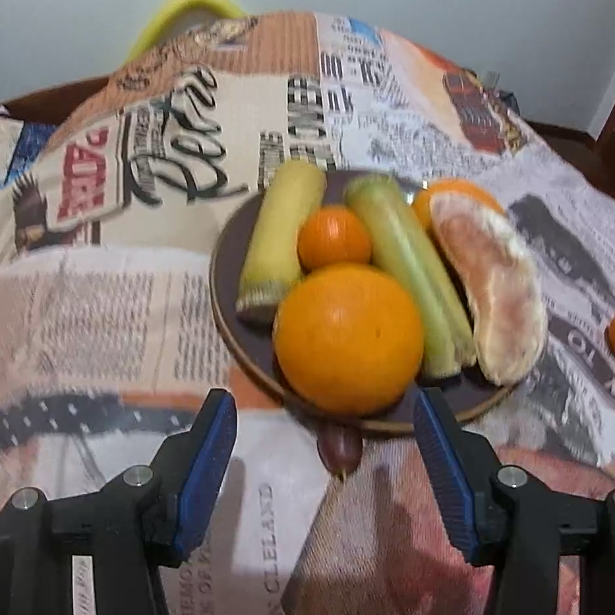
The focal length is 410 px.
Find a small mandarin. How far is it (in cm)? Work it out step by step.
Location: (335, 236)
Endpoints: (297, 243), (368, 232)
Span in pixels = sqrt((368 - 297)^2 + (243 - 232)^2) = 72 px
Physical span: about 3.4 cm
Distance from the camera = focal length * physical span / span in pixels = 410 * 3.4 / 72 = 19.4 cm
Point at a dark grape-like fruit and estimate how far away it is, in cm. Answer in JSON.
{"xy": [340, 451], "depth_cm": 16.4}
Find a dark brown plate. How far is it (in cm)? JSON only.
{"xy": [228, 292], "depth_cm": 20.6}
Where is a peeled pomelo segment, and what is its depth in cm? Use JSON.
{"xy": [492, 286], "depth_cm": 19.6}
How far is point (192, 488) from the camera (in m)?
0.073
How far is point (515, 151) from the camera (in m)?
0.414
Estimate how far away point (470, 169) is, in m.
0.370
